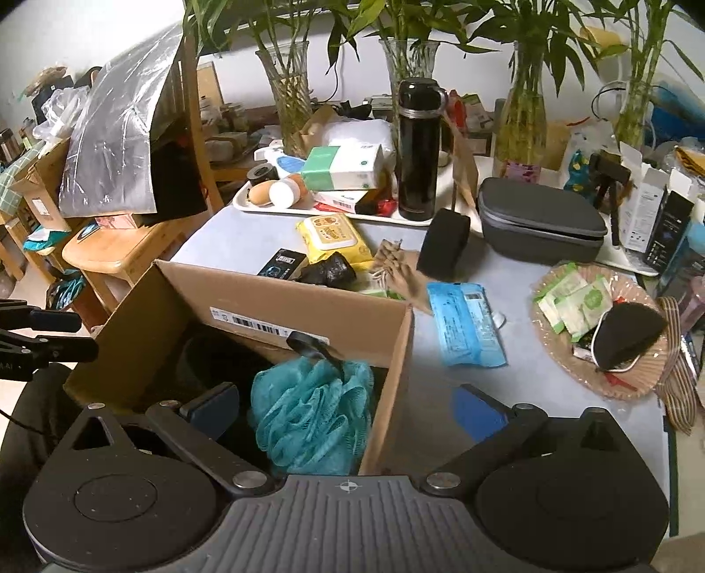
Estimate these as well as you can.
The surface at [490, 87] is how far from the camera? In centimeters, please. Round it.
82 centimeters

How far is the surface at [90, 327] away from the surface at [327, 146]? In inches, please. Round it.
38 inches

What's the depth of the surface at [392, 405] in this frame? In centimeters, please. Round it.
17 centimeters

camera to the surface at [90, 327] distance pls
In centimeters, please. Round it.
86 centimeters

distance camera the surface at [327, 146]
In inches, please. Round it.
23 inches

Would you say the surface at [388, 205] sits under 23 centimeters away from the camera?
no

